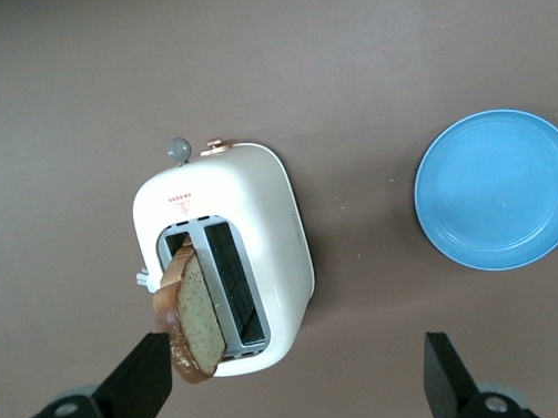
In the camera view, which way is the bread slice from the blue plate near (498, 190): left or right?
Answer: left
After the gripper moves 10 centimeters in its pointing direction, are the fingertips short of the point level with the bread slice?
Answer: Yes
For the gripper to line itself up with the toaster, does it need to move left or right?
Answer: left
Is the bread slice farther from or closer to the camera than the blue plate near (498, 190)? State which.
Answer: closer
